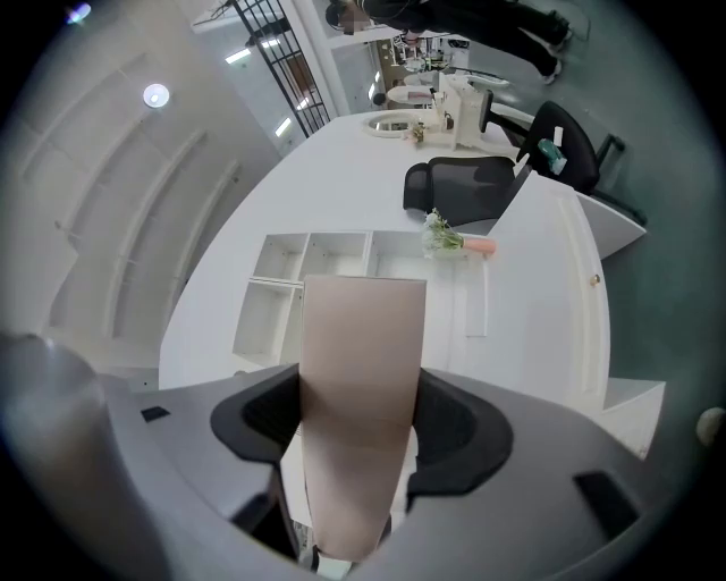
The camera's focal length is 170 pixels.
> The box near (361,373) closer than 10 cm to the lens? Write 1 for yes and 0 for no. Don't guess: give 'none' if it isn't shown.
1
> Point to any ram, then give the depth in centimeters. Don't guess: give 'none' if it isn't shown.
none
